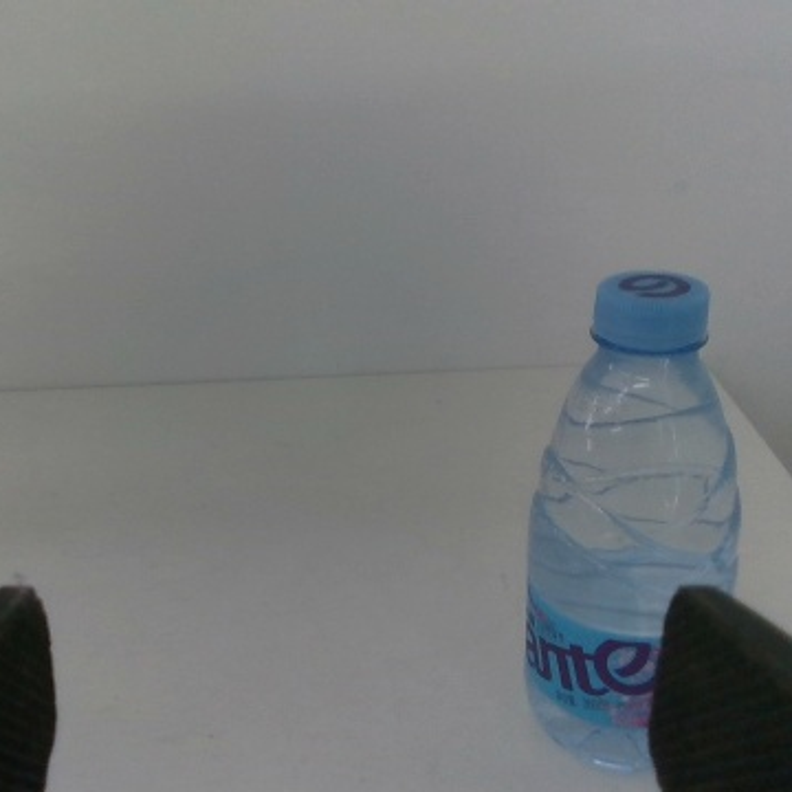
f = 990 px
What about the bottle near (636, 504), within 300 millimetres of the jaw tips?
yep
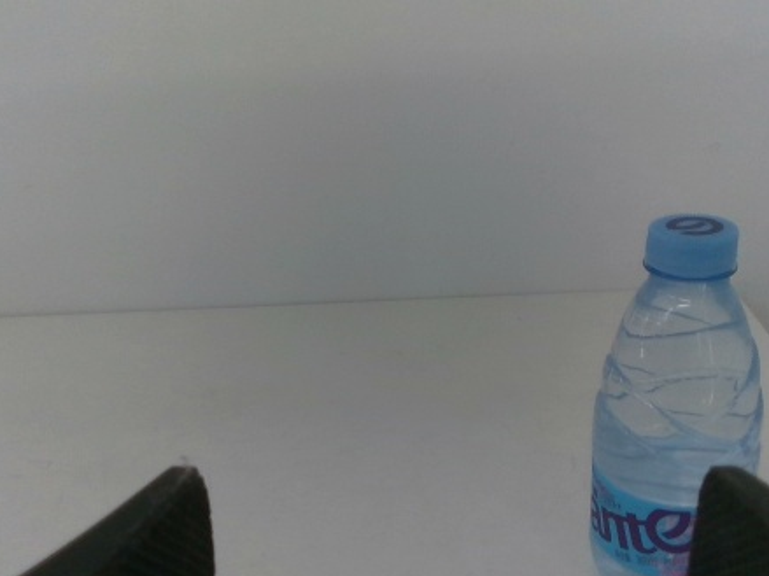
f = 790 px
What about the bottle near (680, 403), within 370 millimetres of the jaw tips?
yep
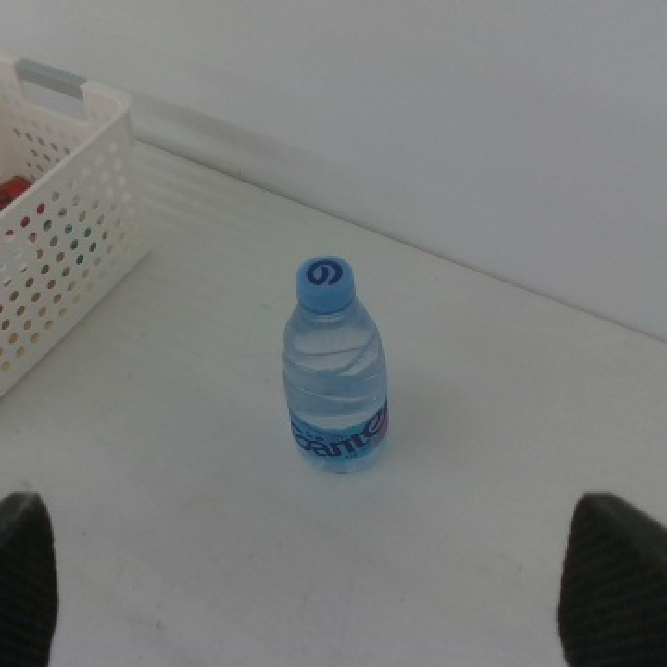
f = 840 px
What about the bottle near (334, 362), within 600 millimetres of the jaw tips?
yep
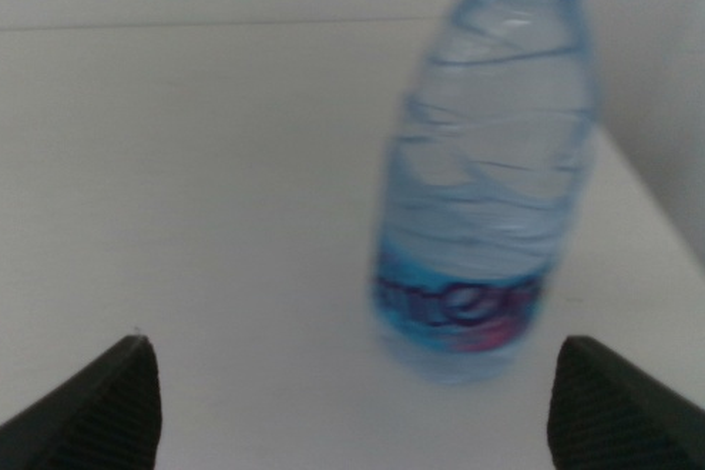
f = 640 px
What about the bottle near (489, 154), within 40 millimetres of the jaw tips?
nope
